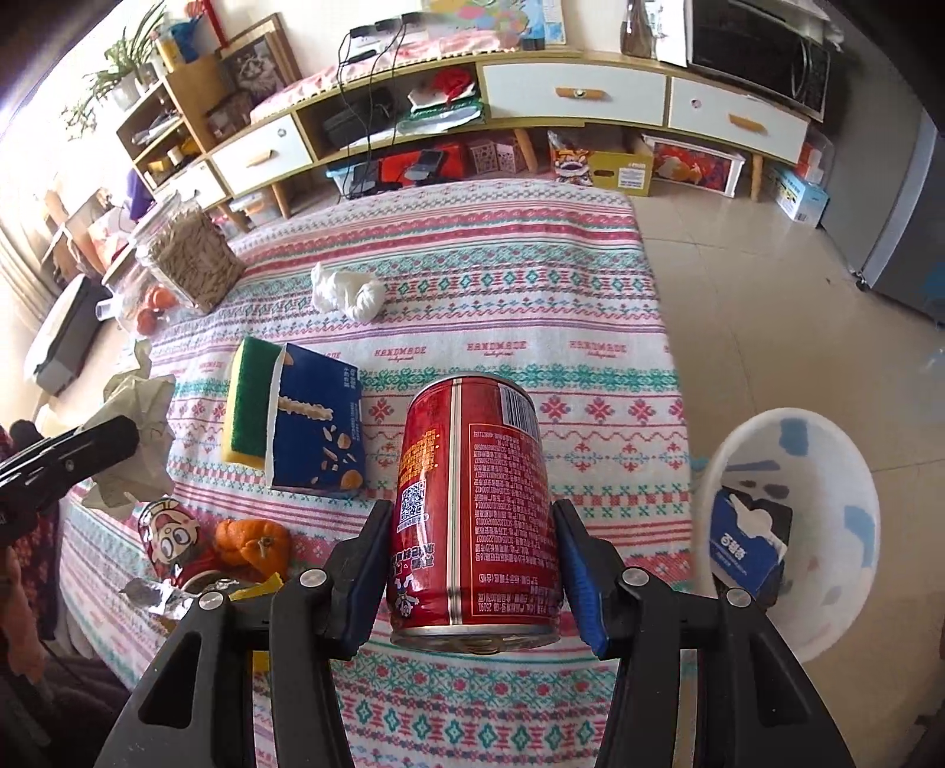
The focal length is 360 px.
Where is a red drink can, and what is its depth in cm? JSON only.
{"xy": [473, 503], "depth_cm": 9.0}
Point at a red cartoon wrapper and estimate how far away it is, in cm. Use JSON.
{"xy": [175, 544], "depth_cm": 16.6}
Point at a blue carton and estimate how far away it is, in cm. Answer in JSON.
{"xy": [745, 544], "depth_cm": 22.6}
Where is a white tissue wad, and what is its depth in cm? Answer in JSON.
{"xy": [349, 296], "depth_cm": 25.6}
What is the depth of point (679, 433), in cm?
19.9
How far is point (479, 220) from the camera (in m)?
0.311
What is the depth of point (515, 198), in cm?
31.9
